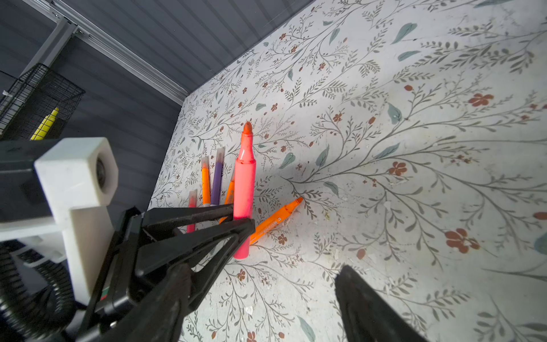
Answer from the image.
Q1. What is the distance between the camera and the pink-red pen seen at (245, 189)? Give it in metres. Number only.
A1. 0.144

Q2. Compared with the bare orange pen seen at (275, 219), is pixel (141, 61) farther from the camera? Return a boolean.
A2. True

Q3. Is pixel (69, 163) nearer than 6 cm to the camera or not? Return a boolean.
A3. False

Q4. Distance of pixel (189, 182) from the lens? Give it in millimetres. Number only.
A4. 508

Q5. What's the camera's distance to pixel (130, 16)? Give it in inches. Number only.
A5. 22.3

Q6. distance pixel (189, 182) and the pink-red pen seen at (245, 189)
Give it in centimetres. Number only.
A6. 40.7

